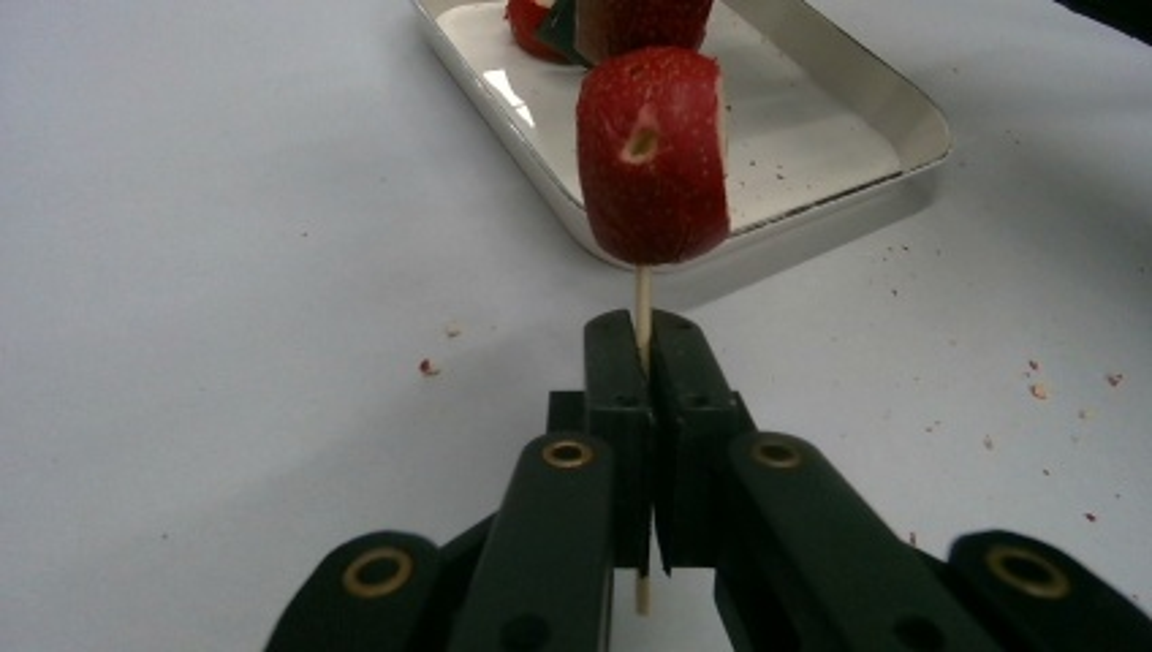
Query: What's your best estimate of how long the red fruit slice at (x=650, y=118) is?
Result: Approx. 2.8 centimeters.
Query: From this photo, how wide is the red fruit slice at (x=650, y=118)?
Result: Approx. 1.9 centimeters.
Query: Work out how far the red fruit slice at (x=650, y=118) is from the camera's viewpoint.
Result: Approx. 7.5 centimeters.
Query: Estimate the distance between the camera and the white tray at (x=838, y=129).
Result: Approx. 21.3 centimeters.
